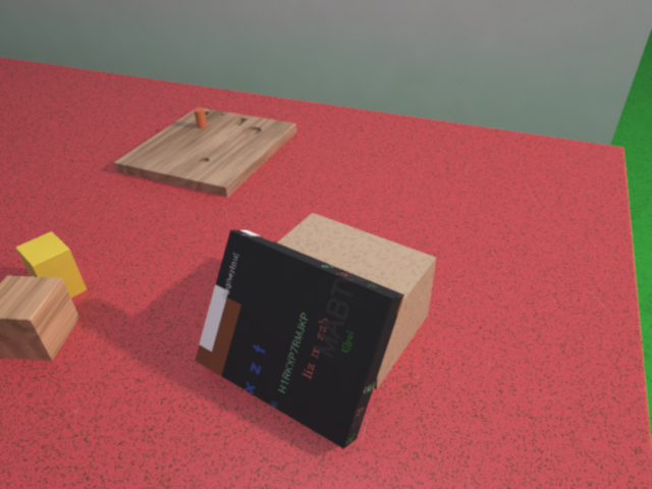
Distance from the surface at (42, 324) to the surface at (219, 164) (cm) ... 23.1
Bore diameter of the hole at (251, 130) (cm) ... 2.0
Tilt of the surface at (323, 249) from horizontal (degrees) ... 0
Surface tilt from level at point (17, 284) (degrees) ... 0
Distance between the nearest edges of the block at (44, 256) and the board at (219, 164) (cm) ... 13.3
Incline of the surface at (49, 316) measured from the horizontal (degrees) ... 90
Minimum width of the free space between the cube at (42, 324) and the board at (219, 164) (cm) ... 16.6
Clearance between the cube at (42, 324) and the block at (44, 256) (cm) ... 0.8
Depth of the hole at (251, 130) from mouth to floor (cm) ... 0.4
